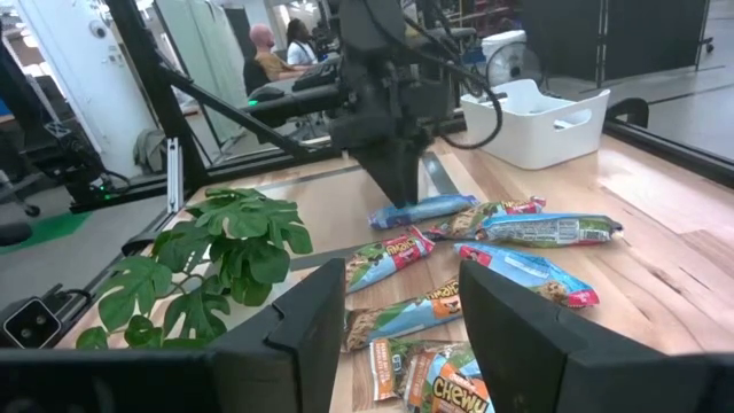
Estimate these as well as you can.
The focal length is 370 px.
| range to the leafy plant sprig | 246mm |
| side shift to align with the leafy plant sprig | 94mm left |
